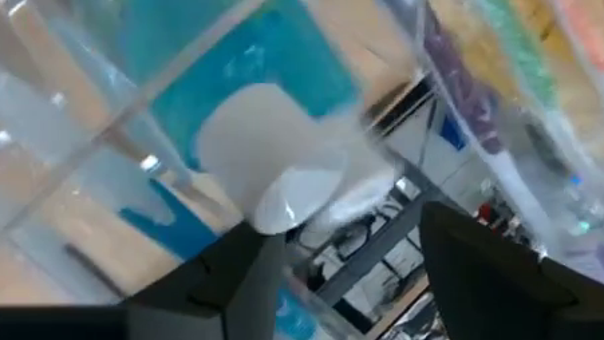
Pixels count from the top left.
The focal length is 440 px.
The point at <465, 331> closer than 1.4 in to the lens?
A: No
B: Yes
A: No
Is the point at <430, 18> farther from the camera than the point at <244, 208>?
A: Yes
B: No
A: Yes
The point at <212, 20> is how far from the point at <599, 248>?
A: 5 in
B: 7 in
A: 5 in
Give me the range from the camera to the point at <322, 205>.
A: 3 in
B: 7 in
A: 3 in
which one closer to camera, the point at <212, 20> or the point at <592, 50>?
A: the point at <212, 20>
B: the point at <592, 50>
A: the point at <212, 20>
